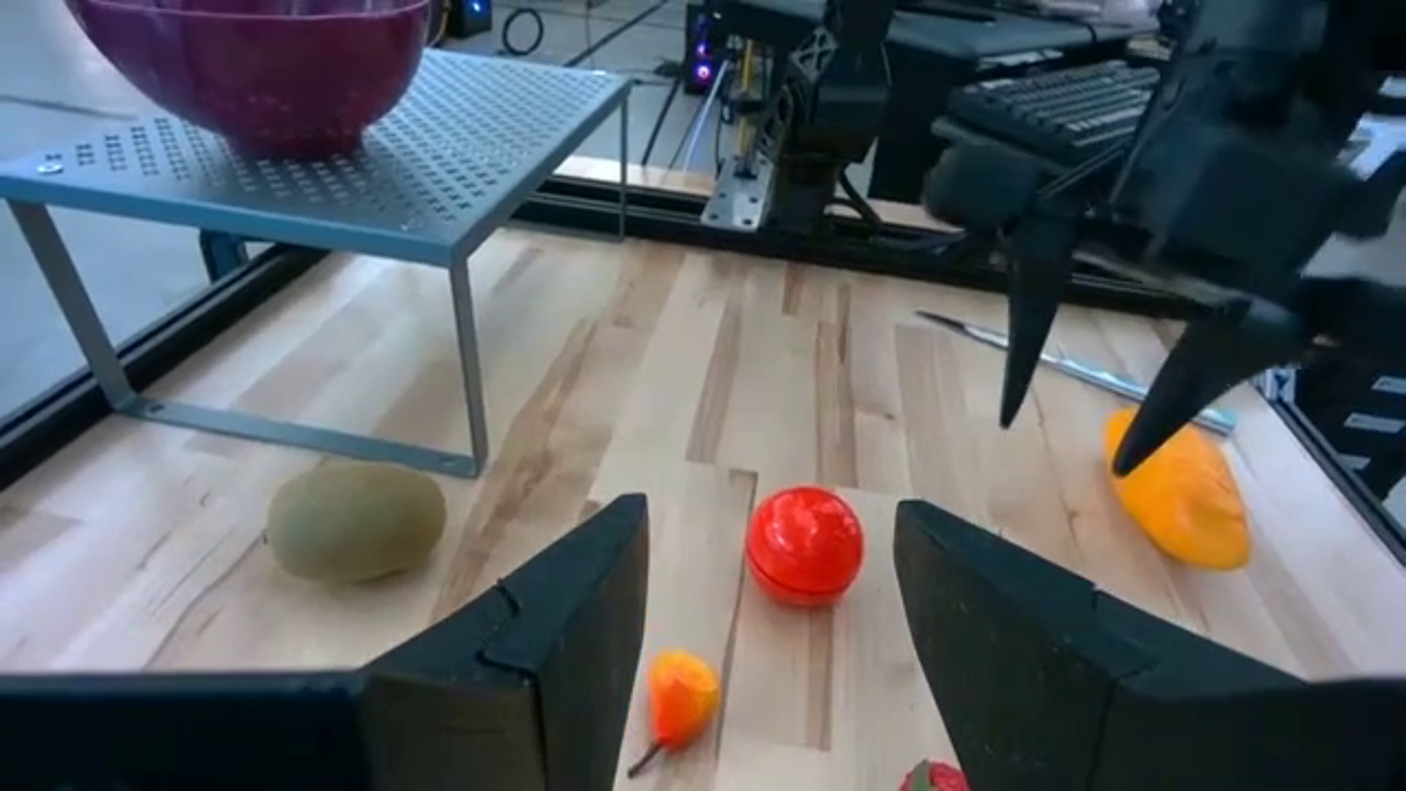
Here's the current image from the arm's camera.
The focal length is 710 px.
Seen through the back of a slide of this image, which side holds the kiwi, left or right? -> right
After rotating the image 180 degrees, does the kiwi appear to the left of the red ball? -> no
